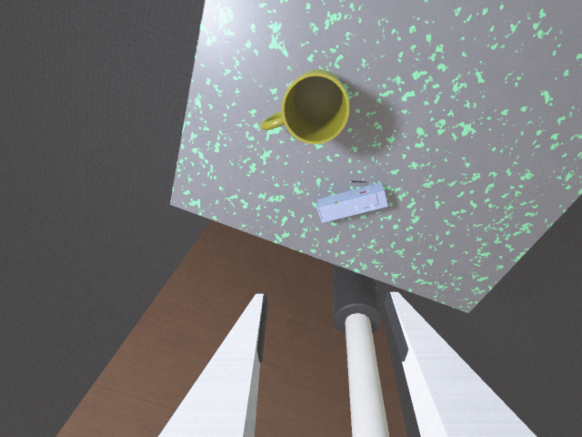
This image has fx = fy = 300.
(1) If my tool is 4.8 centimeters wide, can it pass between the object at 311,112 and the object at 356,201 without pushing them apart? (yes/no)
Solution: yes
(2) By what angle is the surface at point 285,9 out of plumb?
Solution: about 90°
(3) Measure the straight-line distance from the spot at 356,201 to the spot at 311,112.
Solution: about 14.0 centimeters
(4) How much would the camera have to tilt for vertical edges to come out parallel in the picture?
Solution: about 61°
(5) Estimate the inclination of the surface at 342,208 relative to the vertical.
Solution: about 90°
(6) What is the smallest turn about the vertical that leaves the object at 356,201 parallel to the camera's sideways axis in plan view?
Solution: about 19°
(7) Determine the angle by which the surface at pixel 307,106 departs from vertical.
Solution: about 90°
